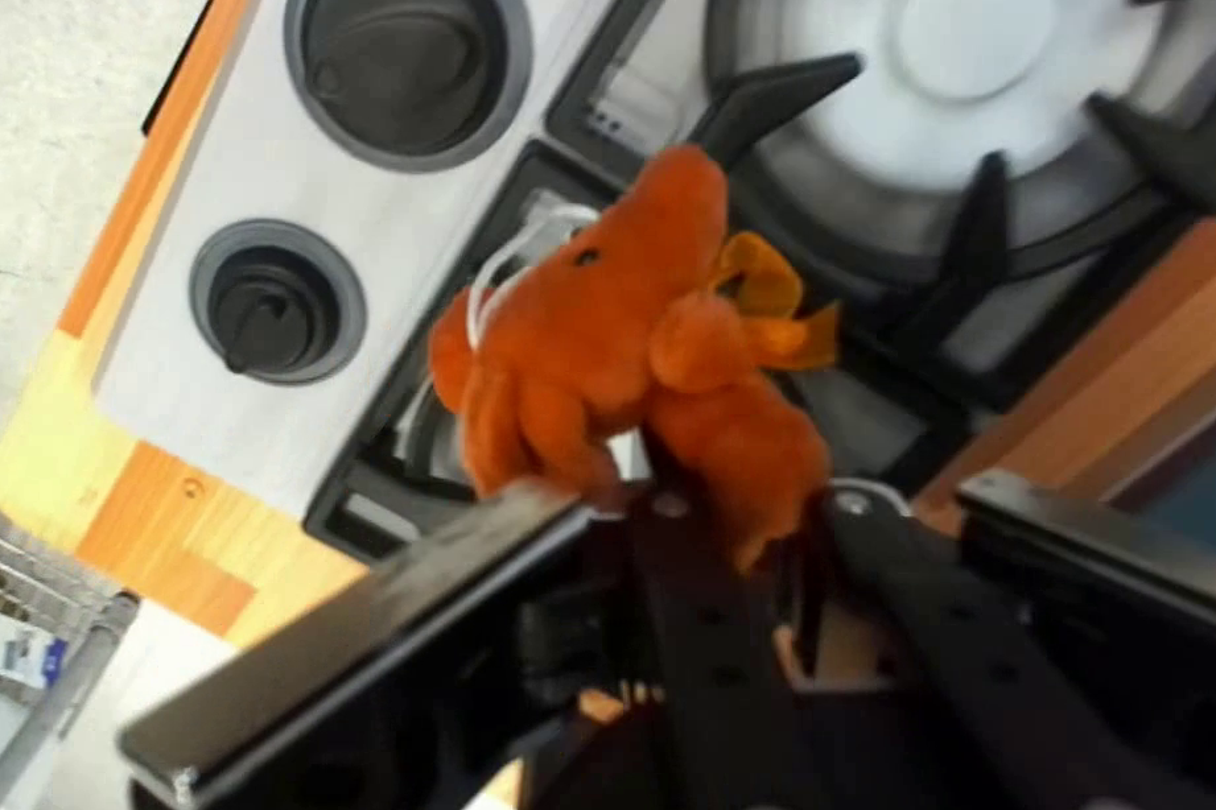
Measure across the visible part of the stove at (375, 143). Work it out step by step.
Actual size ~ 7.2 cm
Edges: (228, 58), (484, 207)
Size in pixels = sqrt((484 - 228)**2 + (207 - 58)**2) = 296 px
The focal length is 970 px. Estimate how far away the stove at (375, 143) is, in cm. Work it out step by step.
Depth = focal length * actual size / size in pixels = 970 * 7.2 / 296 = 23.6 cm
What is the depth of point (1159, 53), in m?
0.204
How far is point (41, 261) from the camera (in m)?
0.981
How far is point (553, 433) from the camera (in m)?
0.134
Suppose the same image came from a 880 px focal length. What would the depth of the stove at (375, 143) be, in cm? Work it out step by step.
Depth = focal length * actual size / size in pixels = 880 * 7.2 / 296 = 21.4 cm
